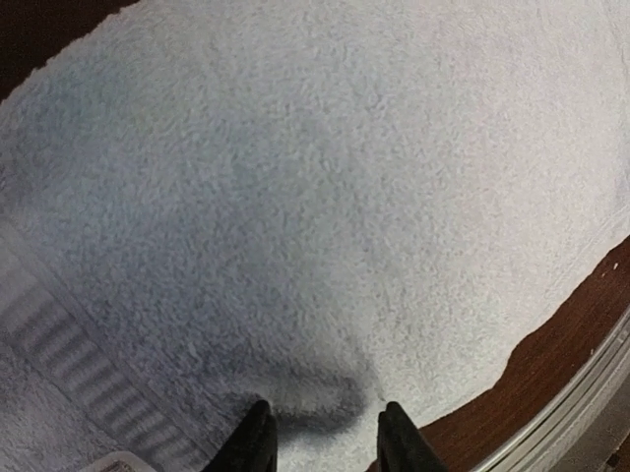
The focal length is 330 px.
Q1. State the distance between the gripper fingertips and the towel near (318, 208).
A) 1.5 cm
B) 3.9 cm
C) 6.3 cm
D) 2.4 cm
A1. C) 6.3 cm

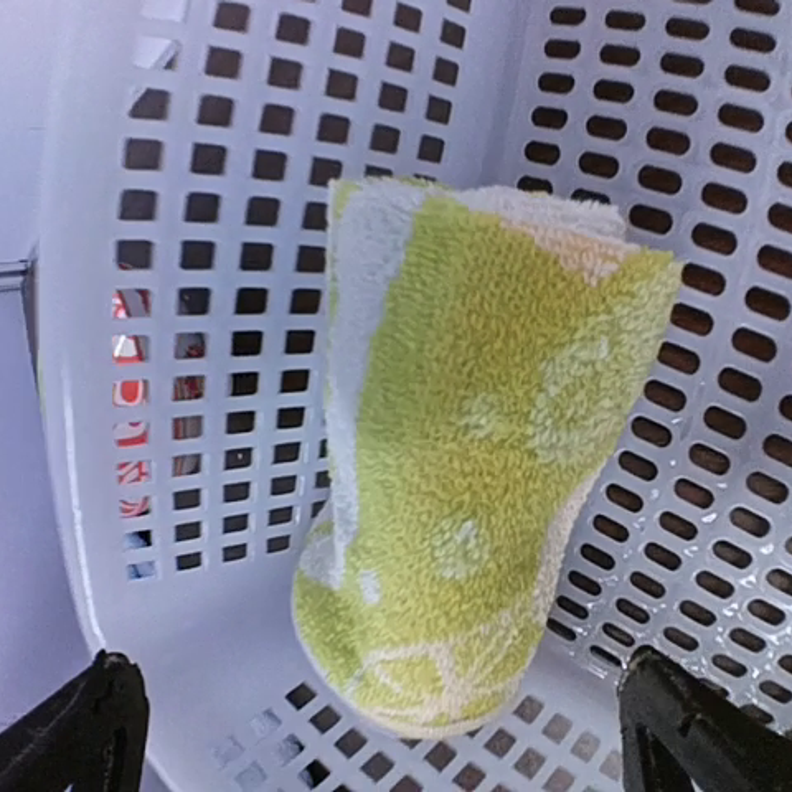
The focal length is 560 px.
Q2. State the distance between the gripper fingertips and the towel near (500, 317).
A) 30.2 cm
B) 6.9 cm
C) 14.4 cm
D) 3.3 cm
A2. B) 6.9 cm

